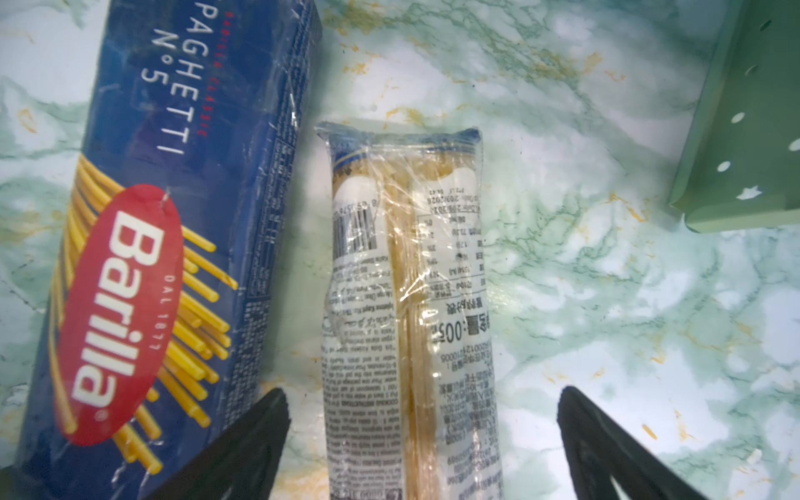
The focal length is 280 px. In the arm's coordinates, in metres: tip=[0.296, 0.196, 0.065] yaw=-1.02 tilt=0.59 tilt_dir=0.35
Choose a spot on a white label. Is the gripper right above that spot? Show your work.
White label: at (359, 327)
Where the gripper would land: (407, 384)
Error right in the picture ≈ -0.020 m
Error up in the picture ≈ 0.021 m
Picture right, in the arm's axes = (cos(yaw), sin(yaw)) = (cos(-1.02), sin(-1.02)) = (0.523, -0.852)
Picture up, in the arm's axes = (-sin(yaw), cos(yaw)) = (0.852, 0.523)
Move = error right · picture right + error up · picture up = -0.020 · (0.523, -0.852) + 0.021 · (0.852, 0.523) = (0.007, 0.028) m
Target = tip + move = (0.296, 0.196) + (0.007, 0.028) = (0.303, 0.224) m
Distance to move = √(0.007² + 0.028²) = 0.029 m
Lined up (within 0.02 m)? 0.029 ≥ 0.02, so no
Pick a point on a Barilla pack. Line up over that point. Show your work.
Barilla pack: at (148, 358)
Where the gripper would land: (407, 384)
Error right in the picture ≈ -0.095 m
Error up in the picture ≈ 0.012 m
Picture right, in the arm's axes = (cos(yaw), sin(yaw)) = (cos(-1.02), sin(-1.02)) = (0.523, -0.852)
Picture up, in the arm's axes = (-sin(yaw), cos(yaw)) = (0.852, 0.523)
Move = error right · picture right + error up · picture up = -0.095 · (0.523, -0.852) + 0.012 · (0.852, 0.523) = (-0.039, 0.087) m
Target = tip + move = (0.296, 0.196) + (-0.039, 0.087) = (0.257, 0.283) m
Distance to move = √((-0.039)² + 0.087²) = 0.095 m
Already lined up (within 0.02 m)? 0.095 ≥ 0.02, so no
